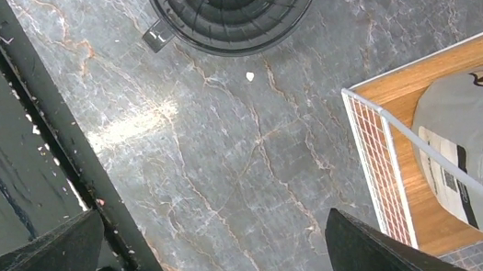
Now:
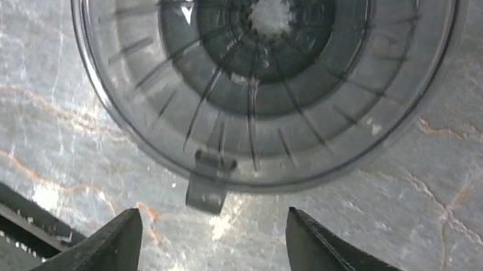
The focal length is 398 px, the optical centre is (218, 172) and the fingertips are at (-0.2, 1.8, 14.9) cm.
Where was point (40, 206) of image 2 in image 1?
[9, 3]
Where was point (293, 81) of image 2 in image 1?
[226, 11]
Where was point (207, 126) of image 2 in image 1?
[176, 2]
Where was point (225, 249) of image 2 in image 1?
[126, 101]
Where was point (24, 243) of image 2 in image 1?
out of view
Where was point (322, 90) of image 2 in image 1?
[238, 21]
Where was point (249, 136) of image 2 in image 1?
[194, 20]
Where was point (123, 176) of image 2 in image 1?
[85, 16]
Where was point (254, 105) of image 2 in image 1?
[202, 9]
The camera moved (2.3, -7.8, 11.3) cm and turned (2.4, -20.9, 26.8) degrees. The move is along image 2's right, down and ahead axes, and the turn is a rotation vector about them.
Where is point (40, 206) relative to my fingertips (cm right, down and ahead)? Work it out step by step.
Same point in image 1: (9, 3)
Lens distortion: small
Corrected for the turn = (9, 3) rotated by (-2.4, 20.9, -26.8) degrees = (127, 108)
Disparity in y = 108 - 206 = -98 px
Pixels from centre = 108 - 172 = -64 px
Depth = (focal length * move down - pixels from centre * move ahead) / disparity = (398 * (-7.8) - (-64) * 11.3) / (-98) = (-3104.4 - (-723.2)) / (-98) = -2381.2 / (-98) = 24.3 cm
Right of the camera = (x - centre x) * depth / focal length = (40 - 218) * 24.3 / 398 = -10.9 cm
Down from the camera = (y - centre y) * depth / focal length = (206 - 172) * 24.3 / 398 = 2.1 cm
From the fingertips = (right, down, depth) - fingertips = (-10.9, 2.1, 24.3) - (-0.2, 1.8, 14.9) = (-10.7, 0.3, 9.4) cm
Would the fingertips close on that exact spot? no
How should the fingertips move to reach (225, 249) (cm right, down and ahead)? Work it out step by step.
Same point in image 1: (126, 101)
Lens distortion: small
Corrected for the turn = (126, 101) rotated by (-2.4, 20.9, -26.8) degrees = (250, 134)
Disparity in y = 134 - 249 = -115 px
Pixels from centre = 134 - 172 = -38 px
Depth = (focal length * move down - pixels from centre * move ahead) / disparity = (398 * (-7.8) - (-38) * 11.3) / (-115) = (-3104.4 - (-429.4)) / (-115) = -2675 / (-115) = 23.3 cm
Right of the camera = (x - centre x) * depth / focal length = (225 - 218) * 23.3 / 398 = 0.4 cm
Down from the camera = (y - centre y) * depth / focal length = (249 - 172) * 23.3 / 398 = 4.5 cm
From the fingertips = (right, down, depth) - fingertips = (0.4, 4.5, 23.3) - (-0.2, 1.8, 14.9) = (0.6, 2.7, 8.4) cm
Would the fingertips close on that exact spot? no
